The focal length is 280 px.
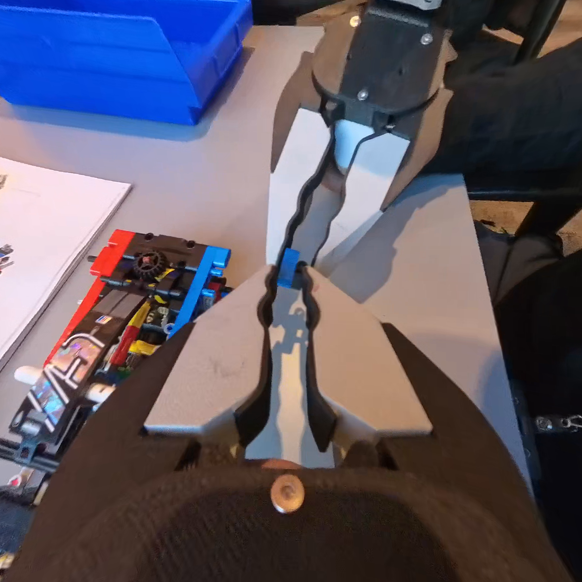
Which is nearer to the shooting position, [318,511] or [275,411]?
[318,511]

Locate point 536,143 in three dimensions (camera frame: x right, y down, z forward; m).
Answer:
(0.226, -0.136, 0.263)

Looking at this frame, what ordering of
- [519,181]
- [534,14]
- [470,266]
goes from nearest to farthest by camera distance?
[470,266] < [519,181] < [534,14]

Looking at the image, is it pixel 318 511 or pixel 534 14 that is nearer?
pixel 318 511

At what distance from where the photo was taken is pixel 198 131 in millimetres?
337

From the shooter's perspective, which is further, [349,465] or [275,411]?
[275,411]

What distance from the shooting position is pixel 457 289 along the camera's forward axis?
9.07 inches

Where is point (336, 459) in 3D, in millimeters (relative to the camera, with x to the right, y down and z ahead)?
(26, 97, 161)

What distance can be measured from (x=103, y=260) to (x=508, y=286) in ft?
1.333

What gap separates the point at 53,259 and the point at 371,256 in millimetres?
280

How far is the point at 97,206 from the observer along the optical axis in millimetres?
280

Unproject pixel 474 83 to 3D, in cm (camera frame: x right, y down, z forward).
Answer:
(15.8, -17.9, 24.8)

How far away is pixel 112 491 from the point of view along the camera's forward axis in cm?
5.3

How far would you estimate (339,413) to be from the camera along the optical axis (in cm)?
6.7

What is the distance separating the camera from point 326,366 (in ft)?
0.259

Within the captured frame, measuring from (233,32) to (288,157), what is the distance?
1.011 feet

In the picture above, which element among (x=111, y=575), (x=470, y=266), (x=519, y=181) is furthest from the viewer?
(x=519, y=181)

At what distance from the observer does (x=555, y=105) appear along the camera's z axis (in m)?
0.247

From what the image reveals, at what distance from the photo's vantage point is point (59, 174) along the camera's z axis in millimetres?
305

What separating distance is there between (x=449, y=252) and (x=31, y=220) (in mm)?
390

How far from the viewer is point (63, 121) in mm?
354

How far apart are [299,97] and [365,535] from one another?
0.643 feet

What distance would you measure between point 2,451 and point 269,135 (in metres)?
0.339
